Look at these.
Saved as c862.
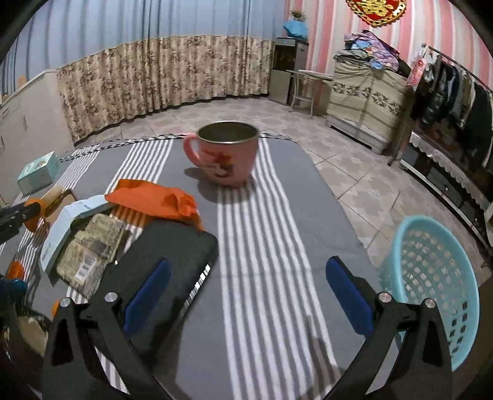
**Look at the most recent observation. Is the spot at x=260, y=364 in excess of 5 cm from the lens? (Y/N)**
Y

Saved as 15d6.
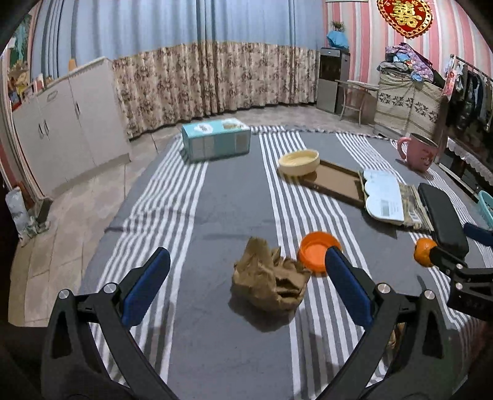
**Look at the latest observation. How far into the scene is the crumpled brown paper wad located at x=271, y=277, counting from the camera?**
Approximately 11.0 cm

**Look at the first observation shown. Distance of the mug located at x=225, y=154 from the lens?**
Approximately 20.6 cm

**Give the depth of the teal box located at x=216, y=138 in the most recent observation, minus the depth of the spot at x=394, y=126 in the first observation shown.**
-102.5 cm

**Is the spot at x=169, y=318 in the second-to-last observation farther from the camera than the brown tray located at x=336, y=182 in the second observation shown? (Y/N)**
N

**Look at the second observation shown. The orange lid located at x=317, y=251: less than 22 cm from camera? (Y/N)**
Y

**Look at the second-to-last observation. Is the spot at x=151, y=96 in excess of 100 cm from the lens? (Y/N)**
Y

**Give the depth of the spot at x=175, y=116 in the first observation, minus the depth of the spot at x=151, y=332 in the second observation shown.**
173.8 cm

